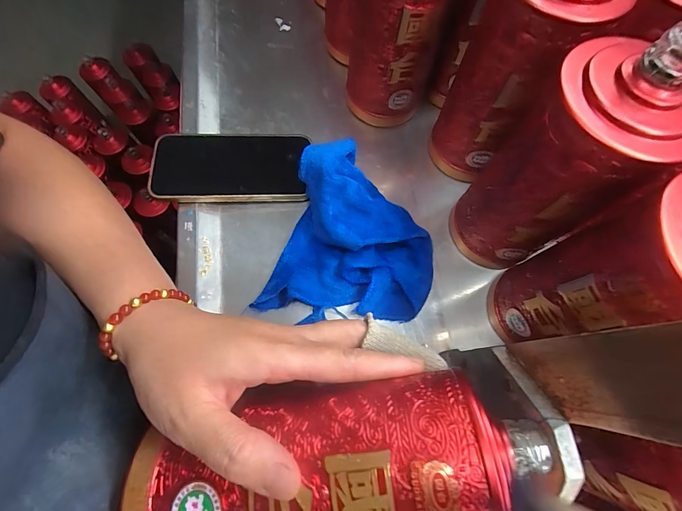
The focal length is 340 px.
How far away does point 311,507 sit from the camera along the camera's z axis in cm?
14.5

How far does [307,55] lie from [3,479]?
1.481 feet

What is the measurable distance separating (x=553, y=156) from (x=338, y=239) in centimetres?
16.5

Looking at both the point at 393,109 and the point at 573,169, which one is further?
the point at 393,109

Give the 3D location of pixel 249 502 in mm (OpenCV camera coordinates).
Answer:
(-41, 109, 149)

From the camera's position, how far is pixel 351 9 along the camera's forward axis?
352 mm

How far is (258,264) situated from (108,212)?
0.12 meters

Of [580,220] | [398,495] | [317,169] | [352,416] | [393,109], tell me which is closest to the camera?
[398,495]

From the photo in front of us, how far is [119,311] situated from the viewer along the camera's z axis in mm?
186

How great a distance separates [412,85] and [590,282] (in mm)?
249

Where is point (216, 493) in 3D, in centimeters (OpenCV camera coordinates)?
(-5.7, 10.8, 15.3)

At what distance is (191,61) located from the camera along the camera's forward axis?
1.300 feet

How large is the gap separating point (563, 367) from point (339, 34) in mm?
398

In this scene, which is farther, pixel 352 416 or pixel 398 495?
pixel 352 416

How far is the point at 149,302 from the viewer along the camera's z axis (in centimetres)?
19.5

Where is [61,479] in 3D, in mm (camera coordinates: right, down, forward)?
(-143, 114, 172)

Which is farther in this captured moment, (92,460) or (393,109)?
(393,109)

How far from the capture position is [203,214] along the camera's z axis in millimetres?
339

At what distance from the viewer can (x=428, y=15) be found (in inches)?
10.80

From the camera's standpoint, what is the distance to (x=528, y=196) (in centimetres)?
23.0

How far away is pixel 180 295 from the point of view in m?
0.21

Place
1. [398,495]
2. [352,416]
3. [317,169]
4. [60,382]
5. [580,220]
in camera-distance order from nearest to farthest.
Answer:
[398,495] → [352,416] → [60,382] → [580,220] → [317,169]

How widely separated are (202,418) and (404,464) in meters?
0.09
